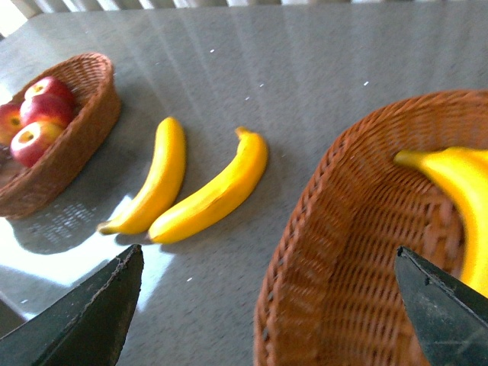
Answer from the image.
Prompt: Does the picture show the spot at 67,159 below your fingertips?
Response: no

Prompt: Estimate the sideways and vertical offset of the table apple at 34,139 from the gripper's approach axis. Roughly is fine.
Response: left by 30 centimetres / down by 8 centimetres

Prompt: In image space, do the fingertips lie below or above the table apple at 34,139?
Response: below

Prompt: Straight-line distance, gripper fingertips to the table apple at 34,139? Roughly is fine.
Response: approx. 45 centimetres

